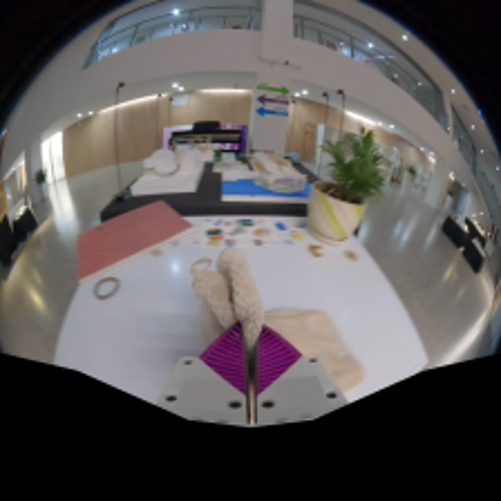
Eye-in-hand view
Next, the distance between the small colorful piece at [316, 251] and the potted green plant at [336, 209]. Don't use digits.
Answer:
five inches
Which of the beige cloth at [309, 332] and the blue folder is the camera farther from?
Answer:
the blue folder
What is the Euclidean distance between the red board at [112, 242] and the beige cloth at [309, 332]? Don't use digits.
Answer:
twenty-two inches
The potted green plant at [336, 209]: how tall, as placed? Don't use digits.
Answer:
thirteen inches
